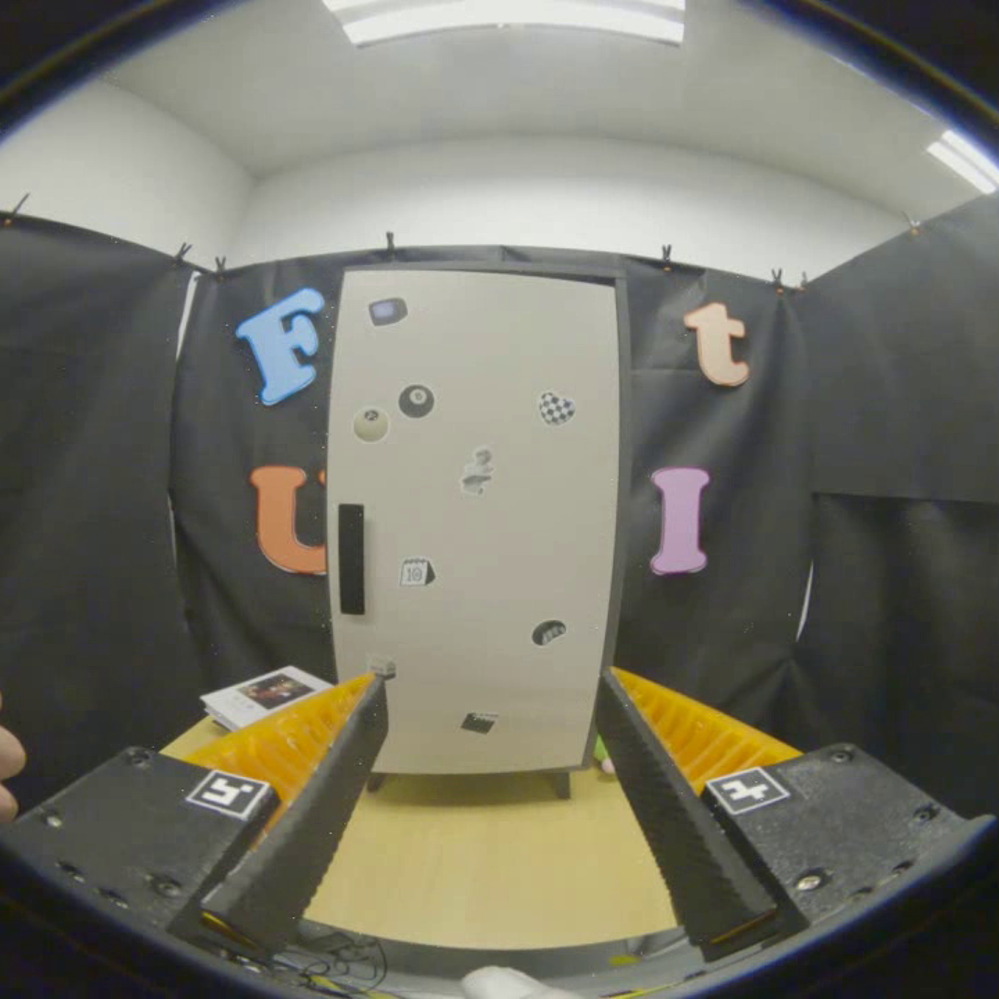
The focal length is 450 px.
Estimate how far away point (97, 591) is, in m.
0.830
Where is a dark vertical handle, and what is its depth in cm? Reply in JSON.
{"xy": [350, 559], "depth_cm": 56.0}
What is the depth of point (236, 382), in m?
1.082
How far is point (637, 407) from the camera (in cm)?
107.4
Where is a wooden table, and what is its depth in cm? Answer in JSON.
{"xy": [480, 848], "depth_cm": 50.8}
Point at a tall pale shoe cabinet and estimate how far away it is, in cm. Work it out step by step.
Position in the image: (480, 515)
Opposite edges: (325, 516), (618, 516)
Apparent size = 618 - 325 = 293 px
Real size ≈ 37.2 cm
Distance from the camera = focal length * real size / apparent size = 450 * 37.2 / 293 = 57.1 cm
